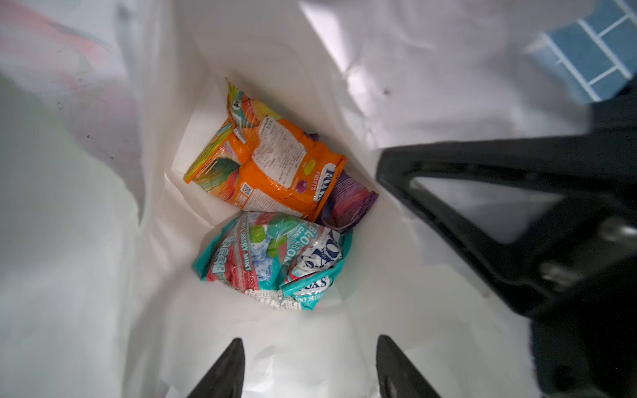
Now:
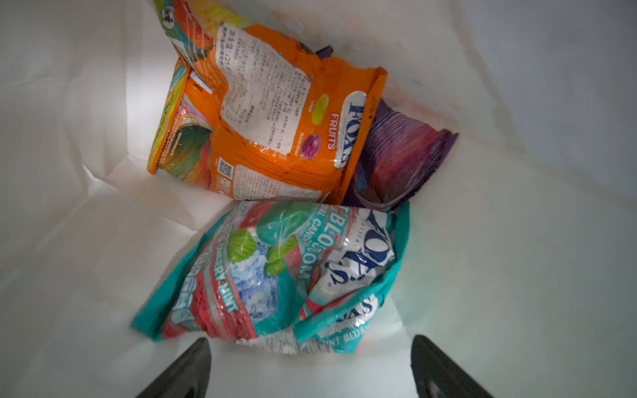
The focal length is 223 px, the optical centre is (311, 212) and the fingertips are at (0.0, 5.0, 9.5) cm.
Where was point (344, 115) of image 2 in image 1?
[323, 174]
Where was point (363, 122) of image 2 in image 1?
[332, 179]
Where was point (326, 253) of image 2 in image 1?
[303, 250]
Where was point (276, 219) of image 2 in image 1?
[279, 222]
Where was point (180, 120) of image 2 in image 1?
[219, 153]
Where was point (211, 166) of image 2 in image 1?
[236, 186]
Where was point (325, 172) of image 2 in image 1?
[307, 202]
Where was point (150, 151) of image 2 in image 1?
[189, 168]
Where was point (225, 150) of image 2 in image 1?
[250, 178]
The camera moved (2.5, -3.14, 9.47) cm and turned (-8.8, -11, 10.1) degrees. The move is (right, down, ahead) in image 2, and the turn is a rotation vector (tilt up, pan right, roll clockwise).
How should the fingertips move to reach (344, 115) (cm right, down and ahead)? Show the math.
Same point in image 1: (323, 174)
Lens distortion: small, but non-square pixels can throw off triangulation
Depth by eye ~ 15.6 cm
Right of the camera ~ 2.3 cm
Down from the camera ~ -6.4 cm
Offset = (right, down, depth) - fingertips = (2.3, -6.4, 15.6) - (0.0, 5.0, 9.5) = (2.3, -11.4, 6.1) cm
Would closing now pinch that exact spot? no
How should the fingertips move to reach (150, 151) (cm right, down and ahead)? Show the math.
Same point in image 1: (189, 168)
Lens distortion: small
Corrected for the turn = (189, 168) rotated by (8.8, 11, -10.1) degrees = (228, 154)
Disparity in x = 228 - 150 = 78 px
Pixels from centre = 228 - 311 = -83 px
Depth = (focal length * move right - pixels from centre * move ahead) / disparity = (223 * 2.5 - (-83) * 9.47) / 78 = (557.5 - (-786.01)) / 78 = 1343.51 / 78 = 17.2 cm
Right of the camera ~ -12.4 cm
Down from the camera ~ -4.5 cm
Offset = (right, down, depth) - fingertips = (-12.4, -4.5, 17.2) - (0.0, 5.0, 9.5) = (-12.4, -9.5, 7.7) cm
Would closing now pinch that exact spot? no
